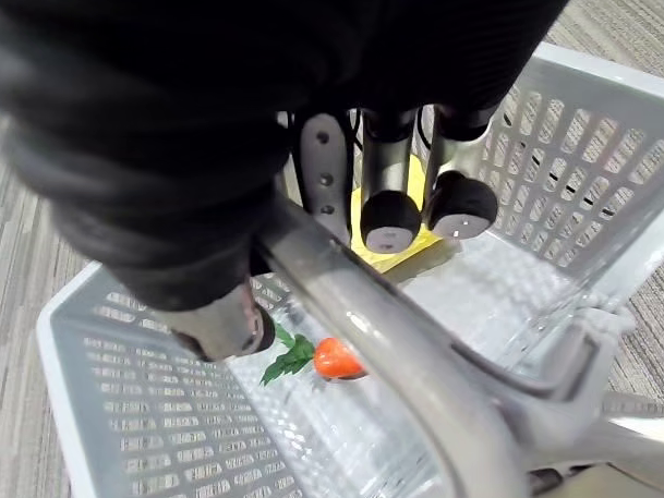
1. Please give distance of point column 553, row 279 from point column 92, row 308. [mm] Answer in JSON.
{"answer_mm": 394}
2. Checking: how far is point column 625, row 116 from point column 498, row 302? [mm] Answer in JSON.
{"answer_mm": 178}
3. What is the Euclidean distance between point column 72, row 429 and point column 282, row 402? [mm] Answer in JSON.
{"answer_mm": 184}
